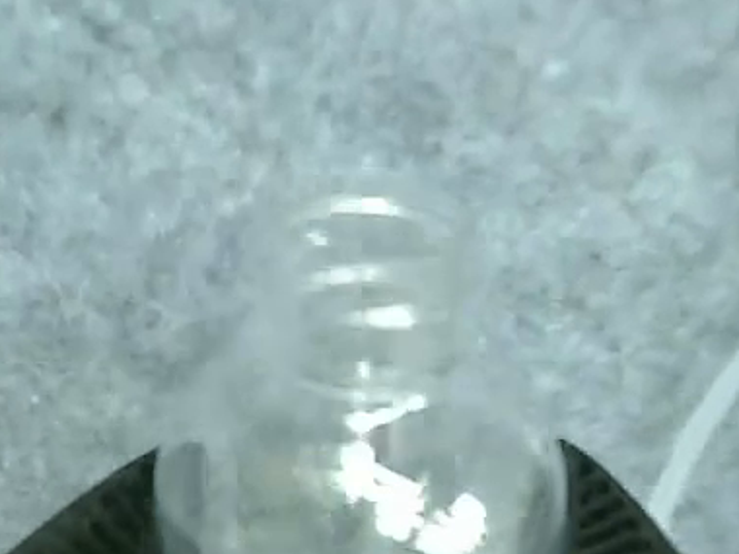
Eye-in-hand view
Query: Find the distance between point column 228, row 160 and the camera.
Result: Approximately 12.0 cm.
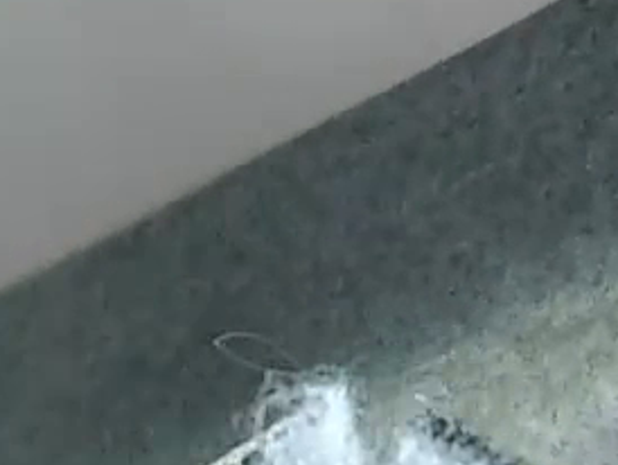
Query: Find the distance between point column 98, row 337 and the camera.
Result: Approximately 49.0 cm.
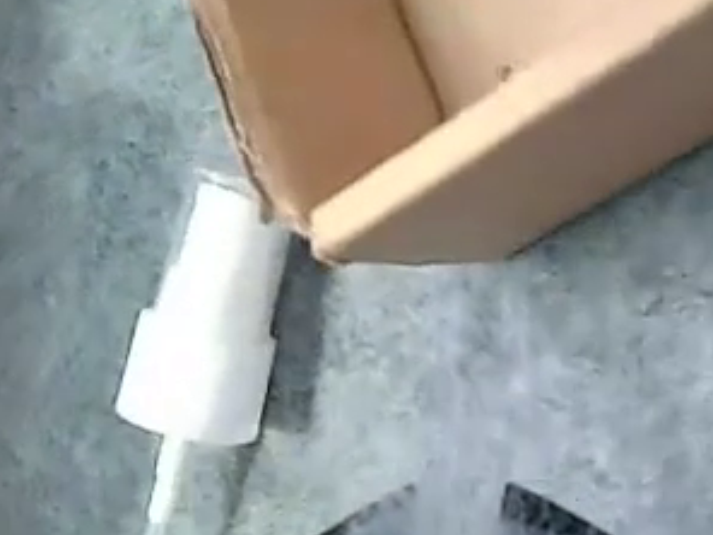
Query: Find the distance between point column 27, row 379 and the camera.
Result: Approximately 22.5 cm.
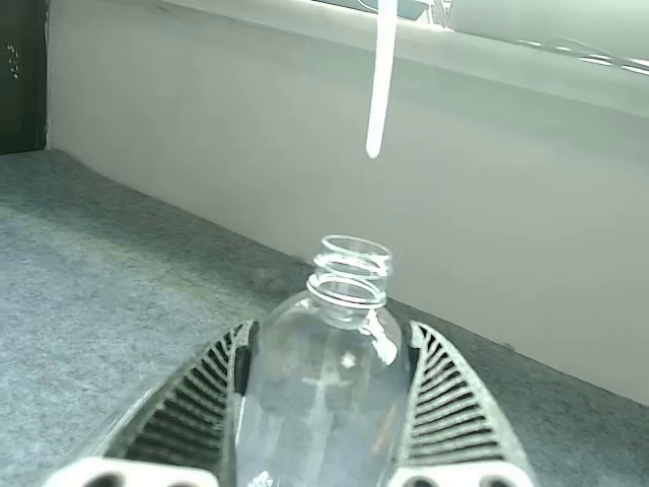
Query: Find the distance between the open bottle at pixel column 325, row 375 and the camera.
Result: Approximately 10.6 cm.
